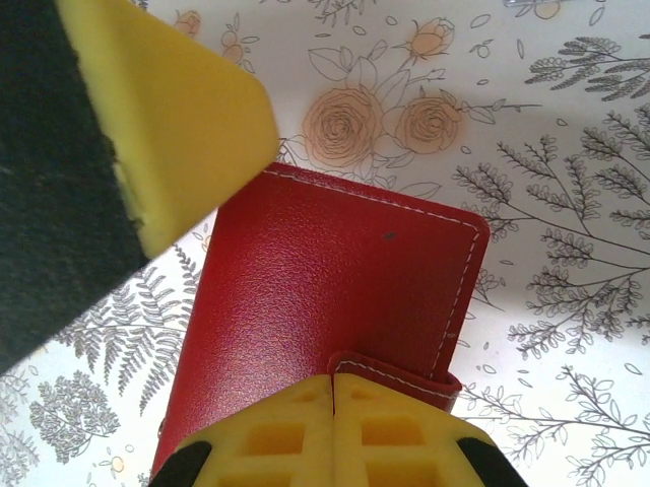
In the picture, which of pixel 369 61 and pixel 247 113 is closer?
pixel 247 113

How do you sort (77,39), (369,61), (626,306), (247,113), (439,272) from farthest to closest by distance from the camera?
(369,61), (626,306), (439,272), (247,113), (77,39)

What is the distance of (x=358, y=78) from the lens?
18.9 centimetres

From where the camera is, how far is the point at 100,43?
1.76 inches

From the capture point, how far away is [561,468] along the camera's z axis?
0.153 meters

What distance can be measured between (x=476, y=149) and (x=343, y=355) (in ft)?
0.376

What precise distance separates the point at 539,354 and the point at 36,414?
0.979 feet

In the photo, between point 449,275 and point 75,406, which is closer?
point 449,275

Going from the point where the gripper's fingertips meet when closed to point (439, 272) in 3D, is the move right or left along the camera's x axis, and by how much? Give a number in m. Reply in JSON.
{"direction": "right", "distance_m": 0.026}

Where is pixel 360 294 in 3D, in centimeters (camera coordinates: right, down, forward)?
(0.8, 1.3, 10.2)

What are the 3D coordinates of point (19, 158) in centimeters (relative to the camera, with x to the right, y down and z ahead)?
(-3.4, -0.9, 4.3)

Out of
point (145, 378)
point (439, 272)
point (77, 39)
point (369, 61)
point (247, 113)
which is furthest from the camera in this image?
point (145, 378)

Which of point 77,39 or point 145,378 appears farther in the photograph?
point 145,378

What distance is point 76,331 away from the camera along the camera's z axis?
0.245 meters

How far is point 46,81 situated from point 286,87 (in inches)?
6.74

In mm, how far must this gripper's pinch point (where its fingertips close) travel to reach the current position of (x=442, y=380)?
29

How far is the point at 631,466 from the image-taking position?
0.145m

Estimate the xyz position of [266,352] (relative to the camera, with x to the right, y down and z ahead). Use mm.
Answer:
(-17, 30, 108)

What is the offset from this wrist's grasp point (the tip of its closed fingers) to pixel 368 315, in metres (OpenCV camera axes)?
(0.009, -0.017, 0.008)

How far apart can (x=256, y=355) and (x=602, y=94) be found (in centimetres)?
16.2

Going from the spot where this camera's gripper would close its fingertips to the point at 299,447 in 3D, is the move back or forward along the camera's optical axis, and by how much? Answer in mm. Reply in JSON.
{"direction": "back", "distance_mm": 22}

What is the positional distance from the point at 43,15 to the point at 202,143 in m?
0.022

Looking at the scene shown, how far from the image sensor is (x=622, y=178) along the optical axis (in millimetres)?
150

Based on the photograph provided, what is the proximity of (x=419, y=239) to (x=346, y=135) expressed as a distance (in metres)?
0.105

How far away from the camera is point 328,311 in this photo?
0.103 meters

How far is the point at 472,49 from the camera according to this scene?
0.171 m

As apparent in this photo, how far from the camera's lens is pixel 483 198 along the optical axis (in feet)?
0.549
